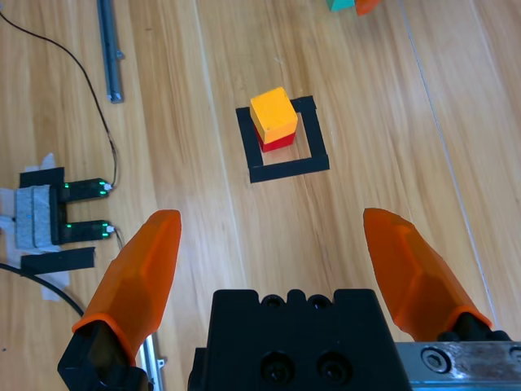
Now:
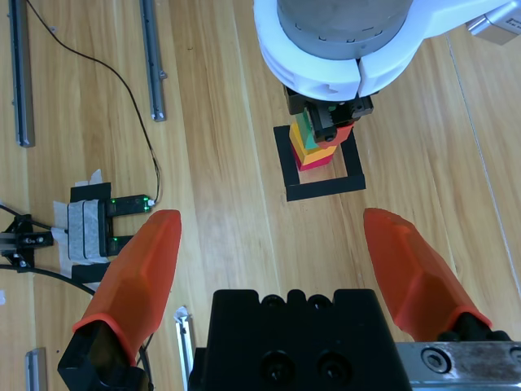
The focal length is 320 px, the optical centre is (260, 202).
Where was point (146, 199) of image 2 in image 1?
[102, 184]
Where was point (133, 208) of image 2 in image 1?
[88, 192]
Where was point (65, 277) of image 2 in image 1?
[15, 268]
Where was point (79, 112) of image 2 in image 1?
[29, 94]
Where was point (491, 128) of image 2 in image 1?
[449, 109]
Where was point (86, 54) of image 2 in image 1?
[36, 33]
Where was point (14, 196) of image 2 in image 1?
out of view
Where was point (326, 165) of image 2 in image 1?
[290, 146]
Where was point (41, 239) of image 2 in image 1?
out of view
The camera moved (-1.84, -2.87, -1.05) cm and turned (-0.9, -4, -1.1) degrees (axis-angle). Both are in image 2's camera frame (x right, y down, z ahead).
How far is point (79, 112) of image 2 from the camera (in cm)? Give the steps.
Same point in image 1: (29, 94)
Lens distortion: small
Without the rotation = (29, 94) rotated by (0.9, 4, 1.1) degrees = (62, 89)
Disparity in y = 89 - 112 = -23 px
Pixels from centre = 89 - 202 = -113 px
Depth = (focal length * move down - pixels from centre * move ahead) / disparity = (320 * (-2.87) - (-113) * (-1.05)) / (-23) = (-918.4 - 118.65) / (-23) = -1037.05 / (-23) = 45.1 cm
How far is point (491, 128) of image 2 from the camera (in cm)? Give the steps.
Same point in image 1: (449, 109)
Lens distortion: small
Without the rotation = (449, 109) rotated by (0.9, 4, 1.1) degrees = (483, 103)
Disparity in y = 103 - 128 = -25 px
Pixels from centre = 103 - 202 = -99 px
Depth = (focal length * move down - pixels from centre * move ahead) / disparity = (320 * (-2.87) - (-99) * (-1.05)) / (-25) = (-918.4 - 103.95) / (-25) = -1022.35 / (-25) = 40.9 cm
